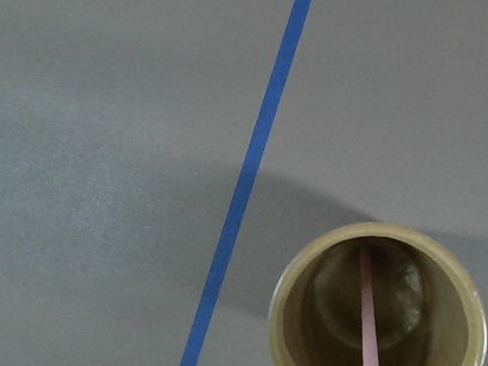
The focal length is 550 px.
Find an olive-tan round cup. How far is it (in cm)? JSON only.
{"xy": [429, 309], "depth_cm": 30.3}
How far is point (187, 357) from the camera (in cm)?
34.3
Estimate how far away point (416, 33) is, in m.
0.33
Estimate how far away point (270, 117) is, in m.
0.34
